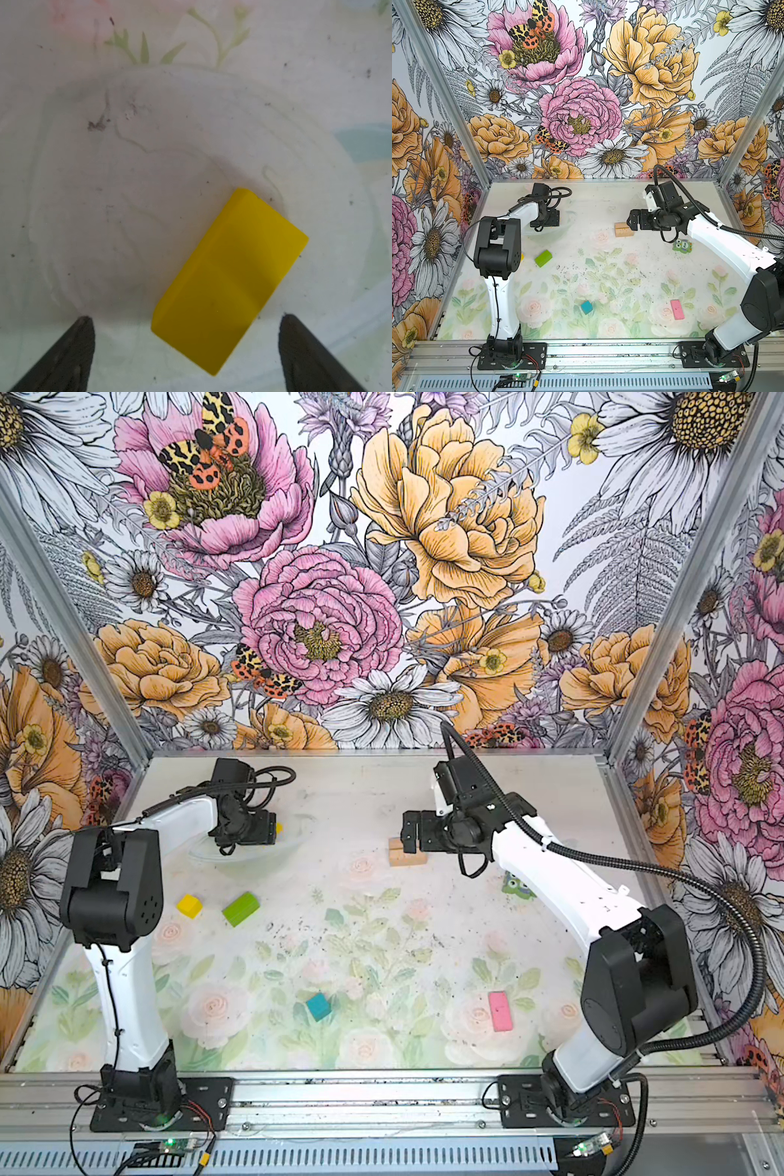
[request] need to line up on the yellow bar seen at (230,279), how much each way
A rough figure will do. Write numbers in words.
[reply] Two centimetres to the right, then two centimetres up
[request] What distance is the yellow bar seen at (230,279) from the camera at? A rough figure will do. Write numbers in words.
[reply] Nine centimetres
